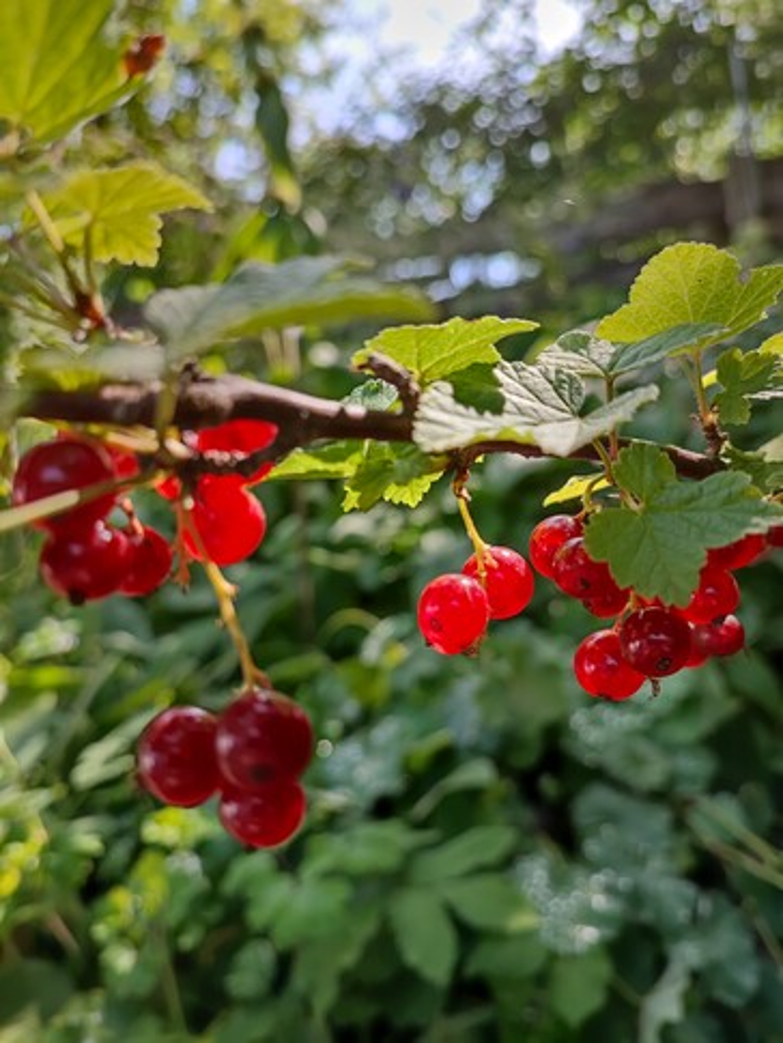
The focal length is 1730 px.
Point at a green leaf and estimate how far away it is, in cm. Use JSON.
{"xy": [274, 304], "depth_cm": 16.6}
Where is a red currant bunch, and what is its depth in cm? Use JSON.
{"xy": [233, 764], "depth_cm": 21.9}
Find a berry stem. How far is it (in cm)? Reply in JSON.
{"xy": [224, 605], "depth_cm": 21.5}
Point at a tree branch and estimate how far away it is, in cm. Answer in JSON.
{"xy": [285, 413], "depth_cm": 19.3}
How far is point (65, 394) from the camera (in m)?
0.182
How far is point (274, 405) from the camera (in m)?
0.192
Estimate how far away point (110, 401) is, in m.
0.183
